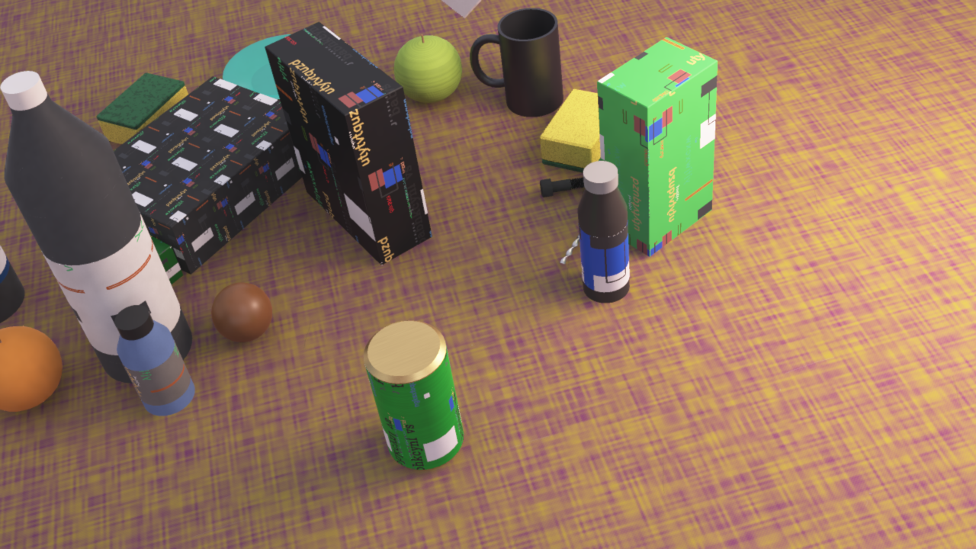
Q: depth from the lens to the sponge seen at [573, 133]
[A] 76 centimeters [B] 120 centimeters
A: B
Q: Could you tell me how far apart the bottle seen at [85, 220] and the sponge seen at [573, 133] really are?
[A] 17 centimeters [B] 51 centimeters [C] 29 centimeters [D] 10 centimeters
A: B
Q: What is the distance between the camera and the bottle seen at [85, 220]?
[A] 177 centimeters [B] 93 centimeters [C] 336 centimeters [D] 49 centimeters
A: B
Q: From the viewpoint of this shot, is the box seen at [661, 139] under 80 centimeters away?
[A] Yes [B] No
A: B
